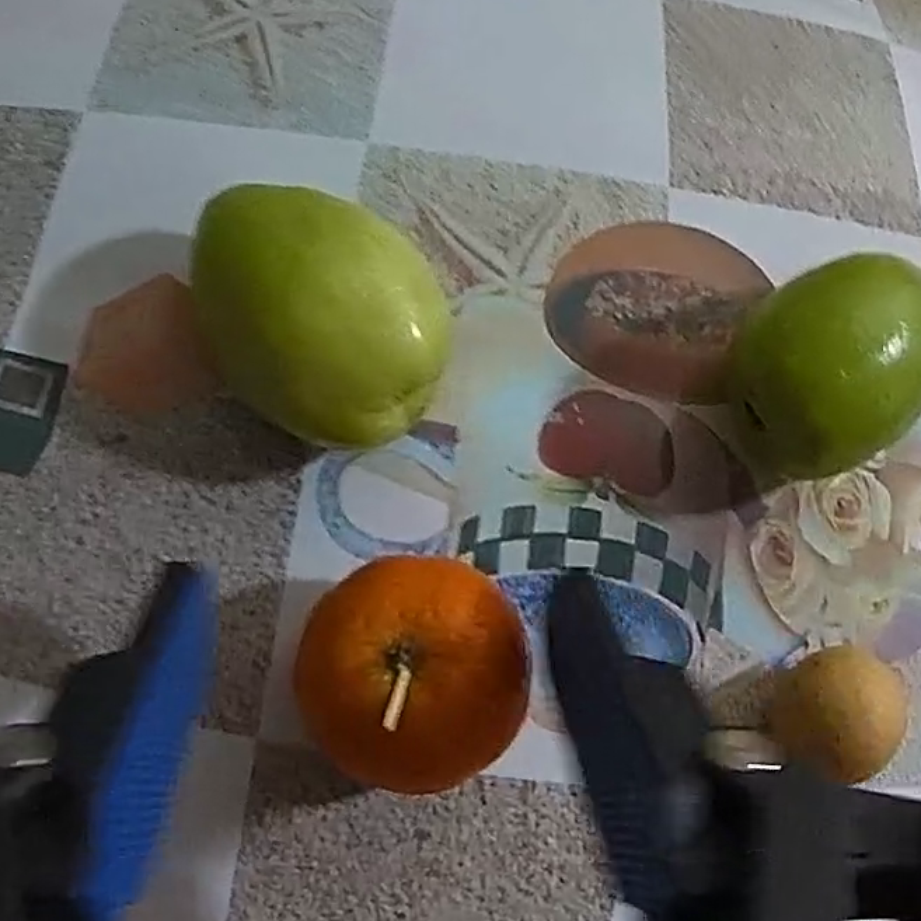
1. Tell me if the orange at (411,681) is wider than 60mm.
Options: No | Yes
No
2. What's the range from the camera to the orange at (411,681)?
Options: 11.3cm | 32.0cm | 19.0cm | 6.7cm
11.3cm
